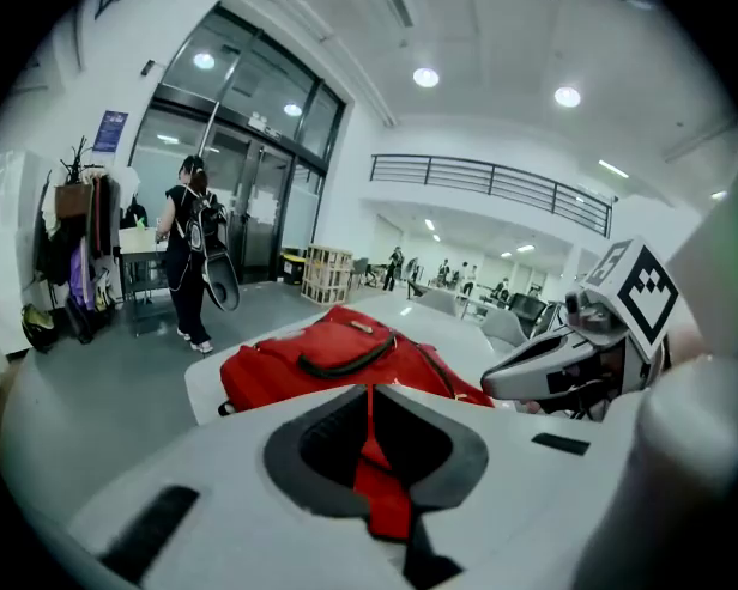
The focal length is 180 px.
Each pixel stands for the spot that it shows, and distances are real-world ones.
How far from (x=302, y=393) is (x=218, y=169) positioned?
10.601 ft

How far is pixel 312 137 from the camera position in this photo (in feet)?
9.583

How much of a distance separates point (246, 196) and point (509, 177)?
17.031 feet

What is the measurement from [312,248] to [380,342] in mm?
2784

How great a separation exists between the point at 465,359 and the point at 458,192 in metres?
4.334

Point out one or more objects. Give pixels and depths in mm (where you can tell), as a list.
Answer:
- bag (333, 352): 223 mm
- person (189, 249)

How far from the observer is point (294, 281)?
3.386 m

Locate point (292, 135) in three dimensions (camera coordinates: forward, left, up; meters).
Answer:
(2.578, 1.399, 2.969)

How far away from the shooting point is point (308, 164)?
10.362 feet

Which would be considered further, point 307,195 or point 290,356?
point 307,195

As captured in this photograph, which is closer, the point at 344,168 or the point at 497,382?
the point at 497,382

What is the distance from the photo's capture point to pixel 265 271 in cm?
317.1

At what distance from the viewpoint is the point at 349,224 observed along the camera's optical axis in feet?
14.258

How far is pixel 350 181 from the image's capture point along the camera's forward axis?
12.772 feet

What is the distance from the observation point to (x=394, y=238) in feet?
18.463

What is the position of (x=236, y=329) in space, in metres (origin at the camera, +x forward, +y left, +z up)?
(1.609, 1.367, -0.357)

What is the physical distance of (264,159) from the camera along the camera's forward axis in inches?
92.72

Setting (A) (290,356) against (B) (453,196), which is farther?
(B) (453,196)
